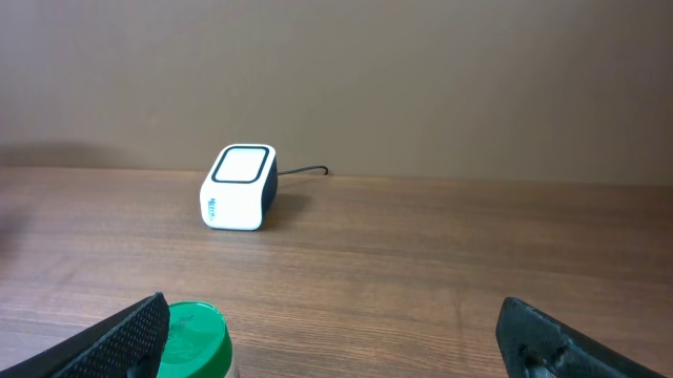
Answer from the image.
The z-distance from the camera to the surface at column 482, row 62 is 52.2 centimetres.
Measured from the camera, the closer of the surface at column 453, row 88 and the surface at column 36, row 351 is the surface at column 36, row 351.
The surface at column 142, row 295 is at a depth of 37.0 centimetres.
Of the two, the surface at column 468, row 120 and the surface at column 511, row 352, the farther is the surface at column 468, row 120.
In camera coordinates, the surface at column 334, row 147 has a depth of 62.3 centimetres.
